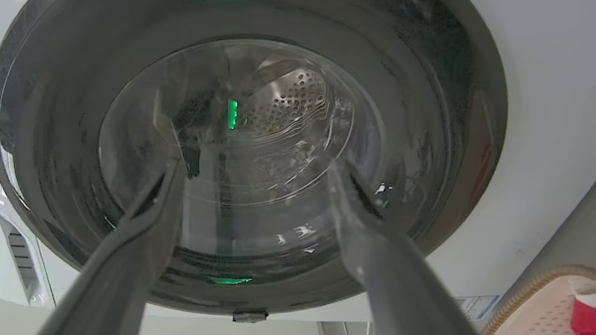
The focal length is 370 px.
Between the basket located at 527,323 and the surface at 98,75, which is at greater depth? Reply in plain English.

Farther: the basket located at 527,323

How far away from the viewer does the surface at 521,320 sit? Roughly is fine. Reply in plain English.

Maybe 48 cm.

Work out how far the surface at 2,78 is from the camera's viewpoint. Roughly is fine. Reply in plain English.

Roughly 25 cm.

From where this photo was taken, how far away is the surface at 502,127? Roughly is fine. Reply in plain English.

Approximately 36 cm.

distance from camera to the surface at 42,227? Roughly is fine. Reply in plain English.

Somewhere near 35 cm.

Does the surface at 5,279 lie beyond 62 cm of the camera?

no

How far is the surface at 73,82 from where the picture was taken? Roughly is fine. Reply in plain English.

It's roughly 27 cm from the lens.

